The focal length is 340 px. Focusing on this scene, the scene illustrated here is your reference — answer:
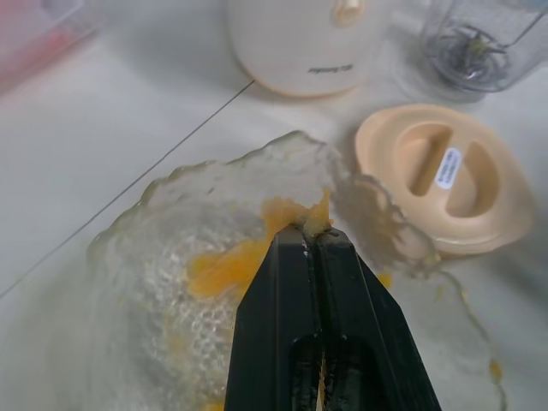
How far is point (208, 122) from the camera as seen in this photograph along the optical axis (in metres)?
0.27

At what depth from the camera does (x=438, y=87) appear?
1.018 ft

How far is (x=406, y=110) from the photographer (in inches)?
11.00

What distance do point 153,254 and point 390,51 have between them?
0.925 feet

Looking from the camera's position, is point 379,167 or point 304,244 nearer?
point 304,244

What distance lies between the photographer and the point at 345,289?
6.7 cm

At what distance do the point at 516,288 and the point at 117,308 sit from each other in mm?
264

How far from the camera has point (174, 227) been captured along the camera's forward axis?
0.20 m

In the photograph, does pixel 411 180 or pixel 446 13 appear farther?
pixel 446 13

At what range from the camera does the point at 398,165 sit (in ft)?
0.85

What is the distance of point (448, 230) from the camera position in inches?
9.24

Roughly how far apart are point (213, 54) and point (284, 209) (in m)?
0.23

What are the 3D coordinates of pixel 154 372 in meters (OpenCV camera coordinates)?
(-0.064, 0.090, 0.177)

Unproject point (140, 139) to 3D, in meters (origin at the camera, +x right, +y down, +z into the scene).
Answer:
(-0.103, -0.050, 0.257)

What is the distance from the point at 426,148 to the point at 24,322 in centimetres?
30.2

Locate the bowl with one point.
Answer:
(258, 196)

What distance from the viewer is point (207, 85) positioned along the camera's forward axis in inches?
11.24

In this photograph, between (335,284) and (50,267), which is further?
(50,267)
